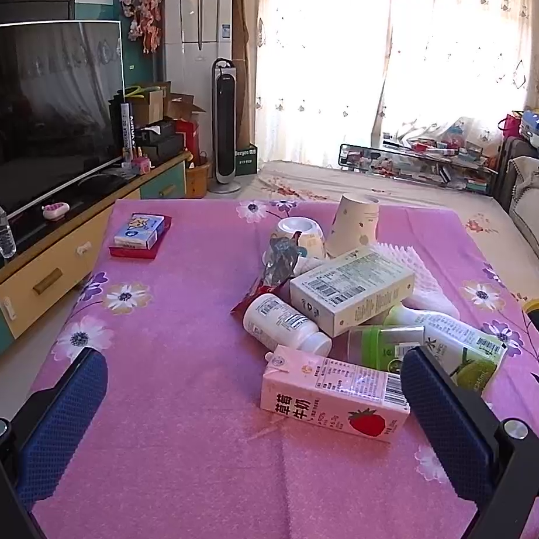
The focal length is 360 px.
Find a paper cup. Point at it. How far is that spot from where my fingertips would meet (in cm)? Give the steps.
Where the fingertips would meet: pixel (248, 347), depth ~ 13.1 cm
Paper cup: pixel (357, 215), depth ~ 47.1 cm
Forward = object depth - fingertip depth = 47.1 - 13.1 = 34.0 cm
Right of the fingertips ~ 14.8 cm
Down from the fingertips ~ -8.7 cm
Distance = sqrt(forward**2 + right**2 + down**2) = sqrt(34.0**2 + 14.8**2 + (-8.7)**2) = 38.1 cm
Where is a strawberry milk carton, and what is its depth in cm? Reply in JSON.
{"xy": [315, 389], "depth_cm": 26.5}
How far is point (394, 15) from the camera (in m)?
2.232
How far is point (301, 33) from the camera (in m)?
2.528
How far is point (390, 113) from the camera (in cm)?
268.5
